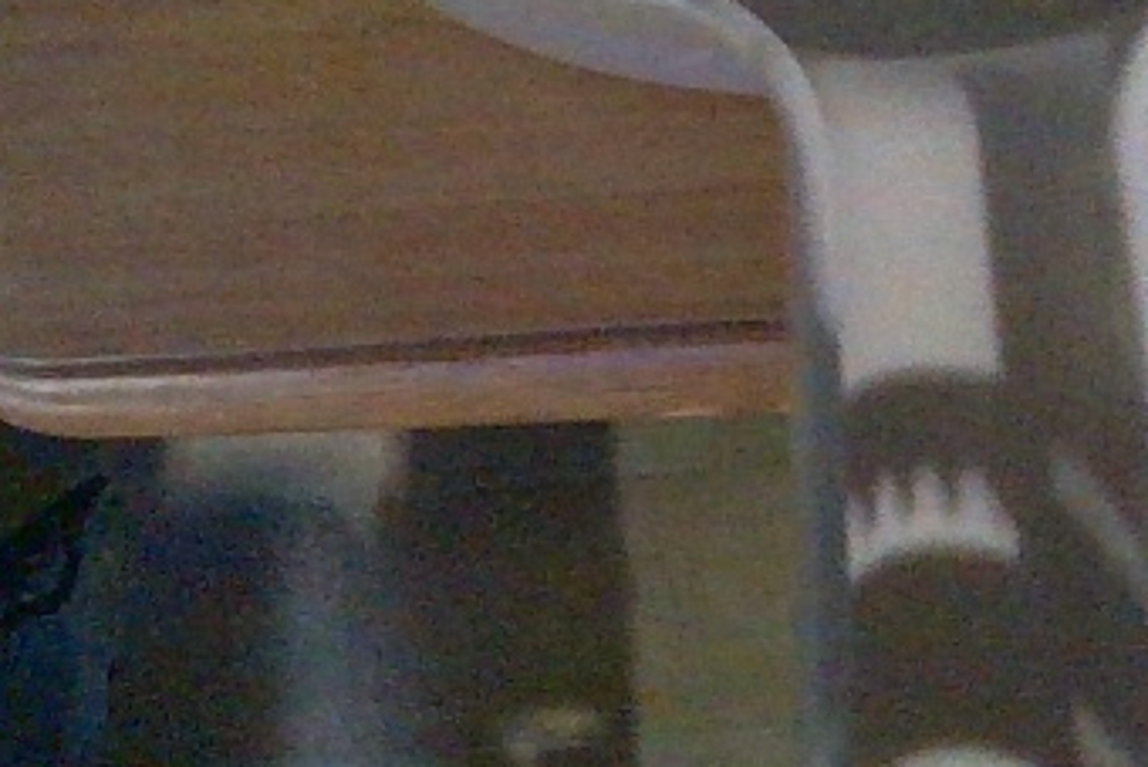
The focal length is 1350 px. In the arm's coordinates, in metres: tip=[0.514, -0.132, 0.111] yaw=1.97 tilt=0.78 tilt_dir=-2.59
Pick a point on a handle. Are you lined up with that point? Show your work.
Handle: at (1007, 545)
Where the gripper would land if lowered vertically: (716, 585)
Offset right in the image: about 0.025 m
Offset up in the image: about -0.001 m
Image right, in the arm's axes = (cos(yaw), sin(yaw)) = (cos(1.97), sin(1.97)) = (-0.389, 0.921)
Image up, in the arm's axes = (-sin(yaw), cos(yaw)) = (-0.921, -0.389)
Move = offset right * image right + offset up * image up = 0.025 * (-0.389, 0.921) + (-0.001) * (-0.921, -0.389) = (-0.009, 0.023) m
Goal = tip + move = (0.514, -0.132) + (-0.009, 0.023) = (0.505, -0.109) m
Length of the move = sqrt((-0.009)^2 + 0.023^2) = 0.025 m
Lined up (within 0.02 m)? 0.025 >= 0.02, so no
